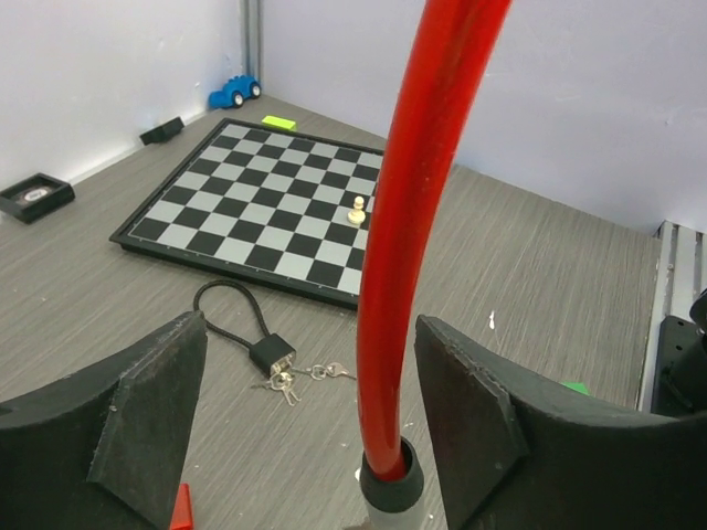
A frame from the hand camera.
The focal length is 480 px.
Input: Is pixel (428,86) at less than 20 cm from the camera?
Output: Yep.
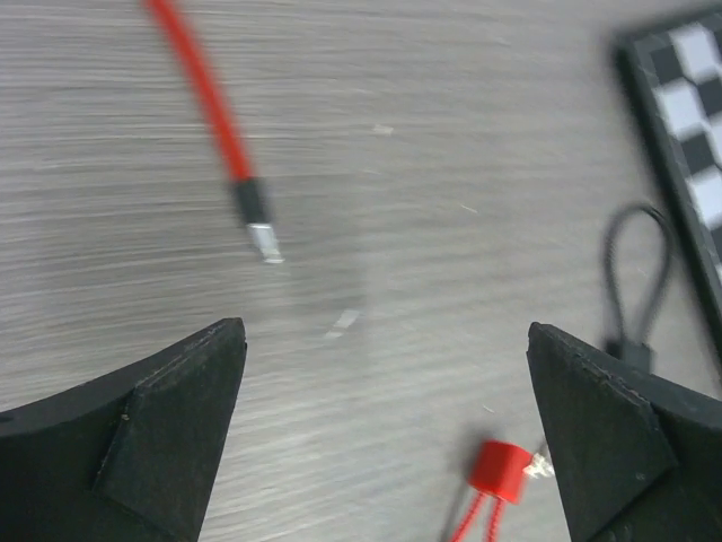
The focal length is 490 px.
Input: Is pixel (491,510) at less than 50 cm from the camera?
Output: Yep.
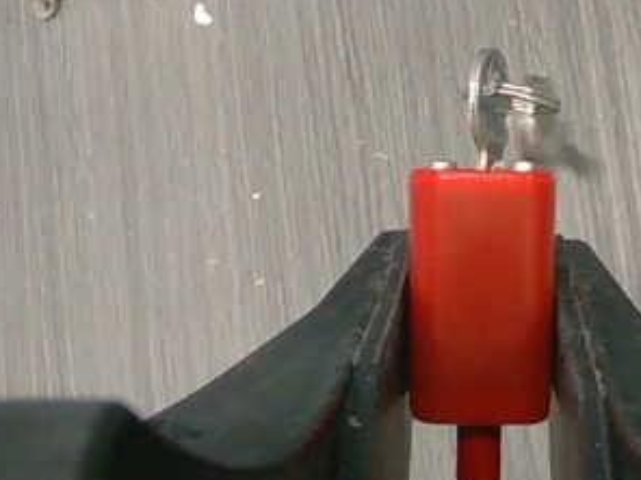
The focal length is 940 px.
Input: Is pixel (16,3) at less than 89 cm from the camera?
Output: Yep.
